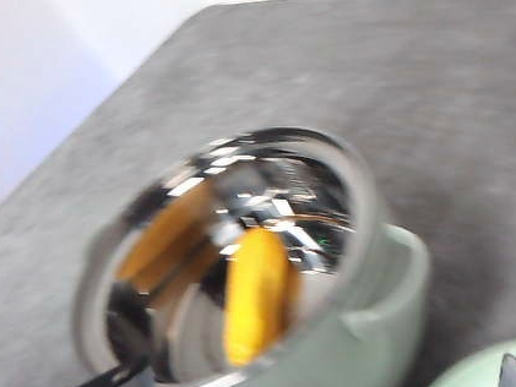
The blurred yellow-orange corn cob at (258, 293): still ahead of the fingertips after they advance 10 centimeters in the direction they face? Yes.
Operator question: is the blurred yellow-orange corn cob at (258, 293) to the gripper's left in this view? Yes.
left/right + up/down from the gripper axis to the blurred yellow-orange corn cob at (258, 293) 5.1 centimeters left and 9.8 centimeters down.
